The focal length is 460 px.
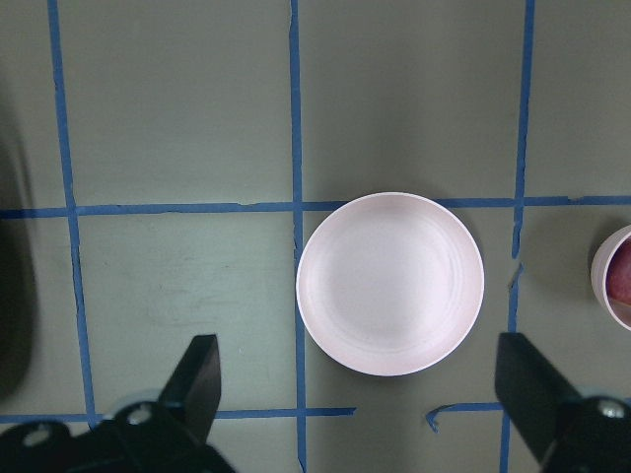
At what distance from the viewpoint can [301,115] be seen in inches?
18.94

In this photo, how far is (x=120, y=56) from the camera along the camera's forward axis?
466 mm

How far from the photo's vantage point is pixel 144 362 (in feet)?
1.695

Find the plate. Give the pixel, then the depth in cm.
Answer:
(390, 283), 50.7 cm

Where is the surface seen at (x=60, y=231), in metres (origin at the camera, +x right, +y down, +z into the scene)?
(-0.280, -0.004, 0.491)

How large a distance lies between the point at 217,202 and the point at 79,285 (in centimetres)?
17.7

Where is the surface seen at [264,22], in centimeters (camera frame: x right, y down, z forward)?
(-5.9, -21.5, 46.6)

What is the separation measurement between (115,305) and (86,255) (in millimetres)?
63

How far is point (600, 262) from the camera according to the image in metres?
0.479

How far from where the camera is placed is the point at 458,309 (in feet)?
1.645

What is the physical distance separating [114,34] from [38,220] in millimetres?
209

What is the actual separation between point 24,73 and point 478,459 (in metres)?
0.655

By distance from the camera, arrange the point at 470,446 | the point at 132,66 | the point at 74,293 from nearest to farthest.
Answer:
the point at 132,66 → the point at 74,293 → the point at 470,446

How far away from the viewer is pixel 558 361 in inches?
20.89

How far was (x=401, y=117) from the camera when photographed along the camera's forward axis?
484 millimetres

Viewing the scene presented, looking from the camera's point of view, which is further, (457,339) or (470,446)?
(470,446)

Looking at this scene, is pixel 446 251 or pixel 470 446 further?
pixel 470 446

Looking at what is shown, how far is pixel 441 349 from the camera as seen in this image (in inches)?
19.58
